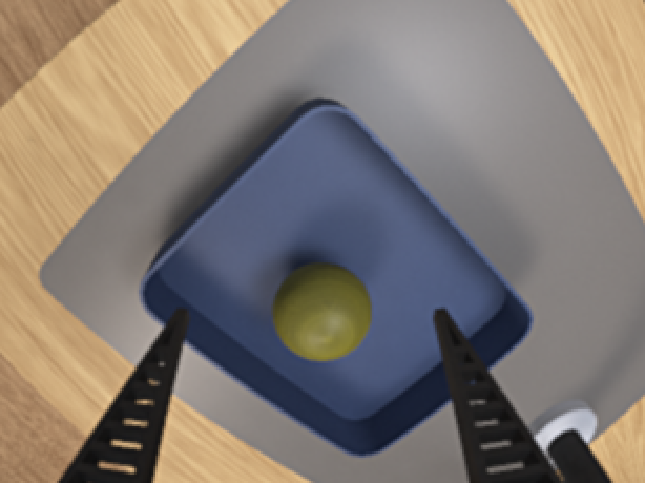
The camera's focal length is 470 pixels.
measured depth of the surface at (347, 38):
11.2 inches
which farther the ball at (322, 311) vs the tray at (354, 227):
the tray
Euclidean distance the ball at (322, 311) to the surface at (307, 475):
9.6 inches
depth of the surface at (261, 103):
11.6 inches
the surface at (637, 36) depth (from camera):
11.8 inches
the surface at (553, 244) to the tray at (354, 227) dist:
6.8 inches
